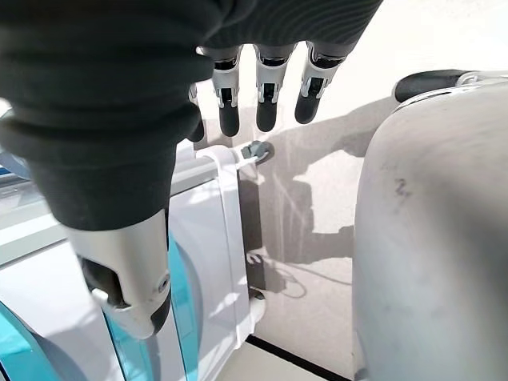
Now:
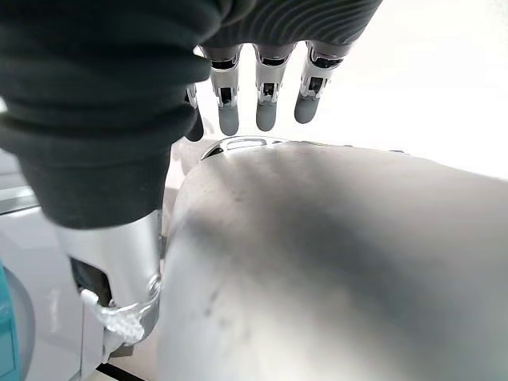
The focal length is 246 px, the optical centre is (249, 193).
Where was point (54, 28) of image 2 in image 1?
on the gripper
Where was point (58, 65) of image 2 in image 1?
on the gripper
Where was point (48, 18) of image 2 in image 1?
on the gripper
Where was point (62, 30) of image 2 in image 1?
on the gripper
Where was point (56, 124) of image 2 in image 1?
on the gripper
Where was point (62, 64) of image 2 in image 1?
on the gripper
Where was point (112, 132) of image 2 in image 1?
on the gripper
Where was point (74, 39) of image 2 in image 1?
on the gripper
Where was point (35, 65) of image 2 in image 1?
on the gripper
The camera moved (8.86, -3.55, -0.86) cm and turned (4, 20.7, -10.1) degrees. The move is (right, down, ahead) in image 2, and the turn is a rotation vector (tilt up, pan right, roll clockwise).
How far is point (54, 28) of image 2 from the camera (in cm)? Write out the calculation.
Match in image 1: it moves with the camera, so can't triangulate
Estimated depth ~ 3.7 cm
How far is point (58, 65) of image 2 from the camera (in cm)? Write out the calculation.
Match in image 1: it moves with the camera, so can't triangulate
Estimated depth ~ 3.9 cm
